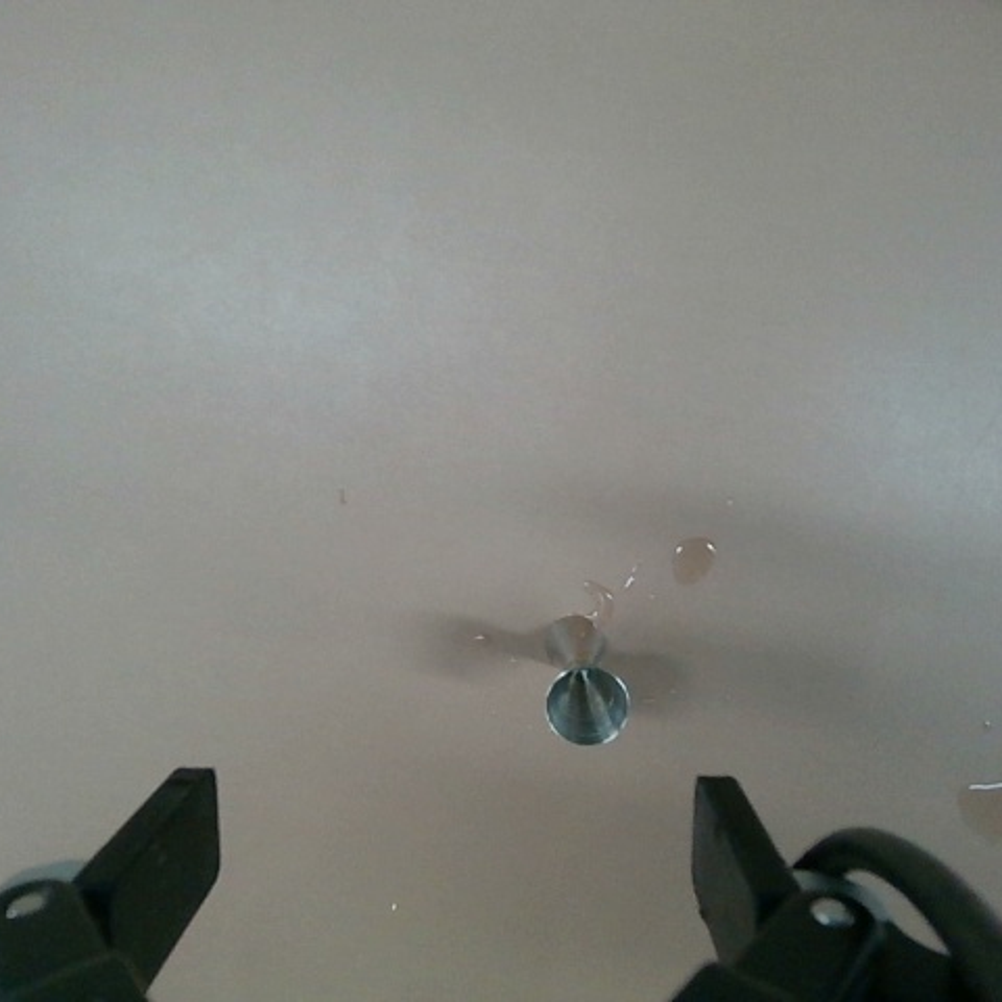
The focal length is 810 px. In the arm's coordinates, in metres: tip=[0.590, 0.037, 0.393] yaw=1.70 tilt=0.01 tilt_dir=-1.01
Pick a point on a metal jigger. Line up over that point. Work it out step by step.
Metal jigger: at (587, 698)
Spot straight below the gripper: (500, 544)
Error right in the image ≈ 0.051 m
Error up in the image ≈ -0.078 m
Image right, in the arm's axes = (cos(yaw), sin(yaw)) = (cos(1.70), sin(1.70)) = (-0.129, 0.992)
Image up, in the arm's axes = (-sin(yaw), cos(yaw)) = (-0.992, -0.129)
Move = error right · image right + error up · image up = 0.051 · (-0.129, 0.992) + (-0.078) · (-0.992, -0.129) = (0.071, 0.061) m
Goal = tip + move = (0.590, 0.037) + (0.071, 0.061) = (0.661, 0.098) m
Distance to move = √(0.071² + 0.061²) = 0.094 m
Lined up to begin with (within 0.02 m)? 0.094 ≥ 0.02, so no
